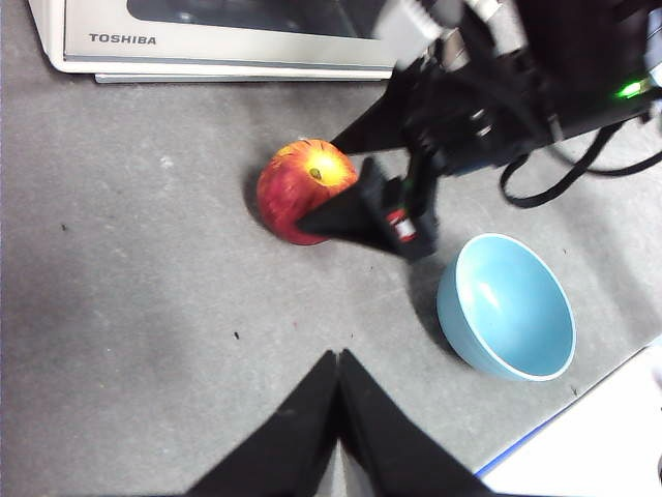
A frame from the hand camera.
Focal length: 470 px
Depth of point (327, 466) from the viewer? Close to 9.8 cm.
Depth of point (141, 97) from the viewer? Close to 35.6 cm.
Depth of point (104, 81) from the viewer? Close to 33.1 cm.
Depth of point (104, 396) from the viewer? Close to 26.2 cm.
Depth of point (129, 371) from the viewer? Close to 27.3 cm.
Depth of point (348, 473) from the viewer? Close to 10.3 cm.
